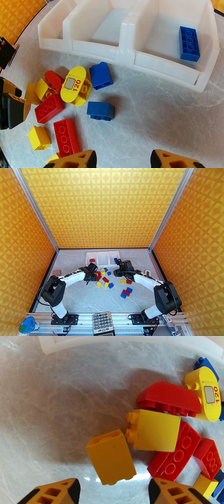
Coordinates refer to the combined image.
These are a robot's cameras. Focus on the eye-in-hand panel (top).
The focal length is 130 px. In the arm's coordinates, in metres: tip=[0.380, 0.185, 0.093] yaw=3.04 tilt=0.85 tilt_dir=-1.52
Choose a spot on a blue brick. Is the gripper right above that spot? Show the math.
Blue brick: at (189, 43)
Where the gripper would land: (132, 144)
Error right in the picture ≈ 0.107 m
Error up in the picture ≈ 0.147 m
Picture right, in the arm's axes = (cos(yaw), sin(yaw)) = (cos(3.04), sin(3.04)) = (-0.995, 0.101)
Picture up, in the arm's axes = (-sin(yaw), cos(yaw)) = (-0.101, -0.995)
Move = error right × picture right + error up × picture up = 0.107 × (-0.995, 0.101) + 0.147 × (-0.101, -0.995) = (-0.121, -0.135) m
New position = tip + move = (0.380, 0.185) + (-0.121, -0.135) = (0.259, 0.050) m
Distance to move = √((-0.121)² + (-0.135)²) = 0.181 m
Lined up (within 0.02 m)? 0.181 ≥ 0.02, so no
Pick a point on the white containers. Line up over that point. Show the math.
White containers: at (164, 65)
Where the gripper would land: (132, 144)
Error right in the picture ≈ 0.049 m
Error up in the picture ≈ 0.098 m
Picture right, in the arm's axes = (cos(yaw), sin(yaw)) = (cos(3.04), sin(3.04)) = (-0.995, 0.101)
Picture up, in the arm's axes = (-sin(yaw), cos(yaw)) = (-0.101, -0.995)
Move = error right × picture right + error up × picture up = 0.049 × (-0.995, 0.101) + 0.098 × (-0.101, -0.995) = (-0.059, -0.093) m
New position = tip + move = (0.380, 0.185) + (-0.059, -0.093) = (0.321, 0.092) m
Distance to move = √((-0.059)² + (-0.093)²) = 0.110 m
Lined up before moving (within 0.02 m)? 0.110 ≥ 0.02, so no
